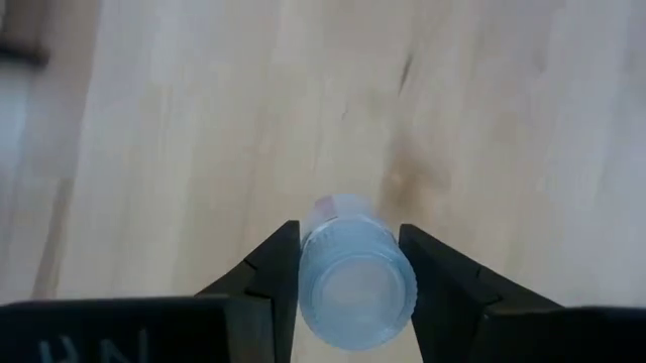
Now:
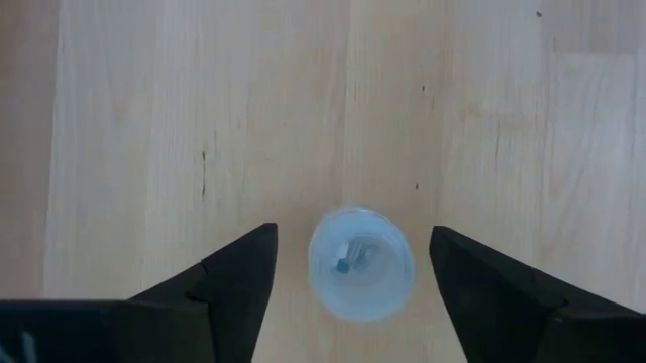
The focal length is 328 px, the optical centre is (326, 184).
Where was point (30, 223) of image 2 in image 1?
out of view
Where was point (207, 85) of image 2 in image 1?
out of view
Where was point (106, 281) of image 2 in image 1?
[130, 30]
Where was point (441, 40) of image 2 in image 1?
out of view
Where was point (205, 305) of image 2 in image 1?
on the gripper
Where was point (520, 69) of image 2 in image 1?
out of view
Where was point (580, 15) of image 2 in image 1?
out of view
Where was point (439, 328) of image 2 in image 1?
[332, 78]
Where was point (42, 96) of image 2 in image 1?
out of view
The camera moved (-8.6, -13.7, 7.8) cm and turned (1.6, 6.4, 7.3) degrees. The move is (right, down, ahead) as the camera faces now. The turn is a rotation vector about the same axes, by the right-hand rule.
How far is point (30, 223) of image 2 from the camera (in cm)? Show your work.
In image 1: out of view, so can't triangulate
Depth ≈ 15.6 cm
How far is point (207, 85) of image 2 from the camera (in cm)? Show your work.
In image 1: out of view, so can't triangulate
Depth ≈ 15.7 cm
